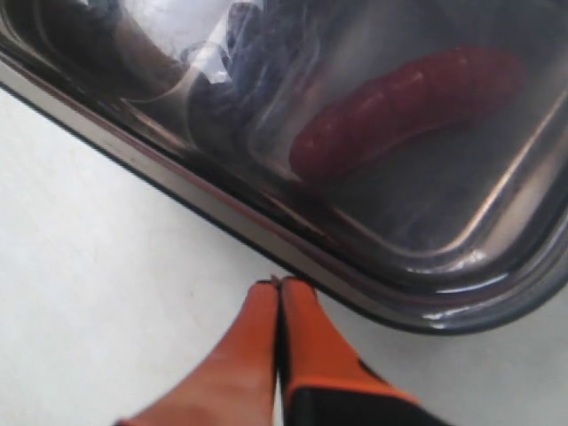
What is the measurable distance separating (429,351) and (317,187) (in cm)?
8.3

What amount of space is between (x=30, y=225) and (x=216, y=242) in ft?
0.337

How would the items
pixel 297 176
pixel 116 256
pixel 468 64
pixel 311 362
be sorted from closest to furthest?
1. pixel 311 362
2. pixel 468 64
3. pixel 297 176
4. pixel 116 256

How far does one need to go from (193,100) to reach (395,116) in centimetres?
9.7

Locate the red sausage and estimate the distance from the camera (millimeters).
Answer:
(408, 106), 170 millimeters

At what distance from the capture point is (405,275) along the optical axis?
181mm

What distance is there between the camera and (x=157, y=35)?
0.220 meters

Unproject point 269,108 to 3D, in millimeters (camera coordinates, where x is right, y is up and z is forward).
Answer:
(-6, 40, 205)

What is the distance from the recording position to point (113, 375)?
211mm

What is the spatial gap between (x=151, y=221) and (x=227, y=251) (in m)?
0.042

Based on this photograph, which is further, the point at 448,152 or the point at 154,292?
the point at 154,292

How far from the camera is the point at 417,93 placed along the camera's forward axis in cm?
16.8

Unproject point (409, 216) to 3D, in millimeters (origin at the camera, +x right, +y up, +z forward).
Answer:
(54, -10, 188)

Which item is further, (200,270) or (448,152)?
(200,270)

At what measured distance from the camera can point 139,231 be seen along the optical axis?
216mm

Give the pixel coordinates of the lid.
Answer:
(267, 231)

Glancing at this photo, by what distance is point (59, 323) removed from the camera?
221mm

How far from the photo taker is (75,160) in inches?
8.98

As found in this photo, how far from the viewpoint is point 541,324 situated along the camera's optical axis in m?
0.173
